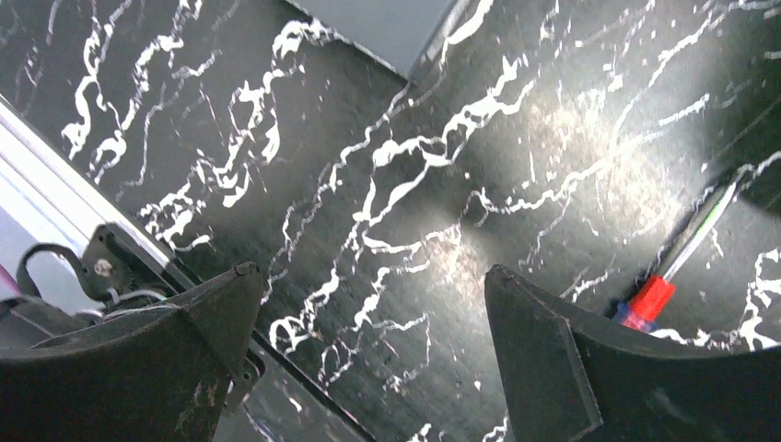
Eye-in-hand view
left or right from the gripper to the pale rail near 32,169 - left
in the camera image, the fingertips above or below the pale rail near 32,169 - below
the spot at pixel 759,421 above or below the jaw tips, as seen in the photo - below
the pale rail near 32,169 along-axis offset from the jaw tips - 19.9 centimetres
